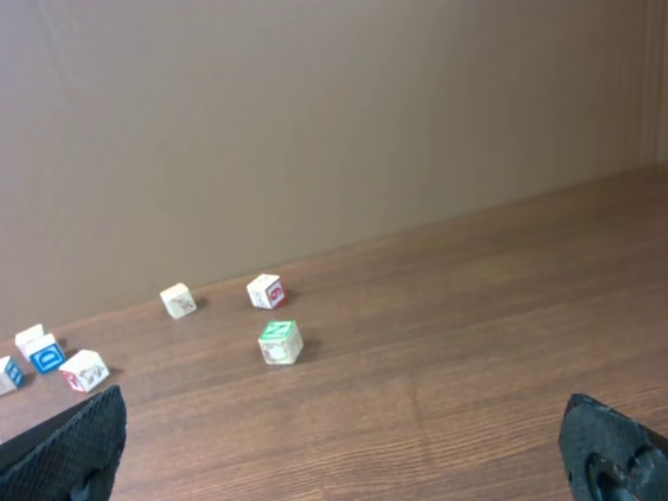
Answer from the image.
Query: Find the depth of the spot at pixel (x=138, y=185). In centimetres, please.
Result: 58.1 centimetres.
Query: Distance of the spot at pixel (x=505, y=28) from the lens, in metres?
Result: 0.547 metres.
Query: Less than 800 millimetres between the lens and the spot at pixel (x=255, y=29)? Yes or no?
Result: Yes.
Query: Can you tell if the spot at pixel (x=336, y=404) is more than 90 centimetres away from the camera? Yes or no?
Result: No.
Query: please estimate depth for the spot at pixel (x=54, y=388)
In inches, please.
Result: 19.3 inches.
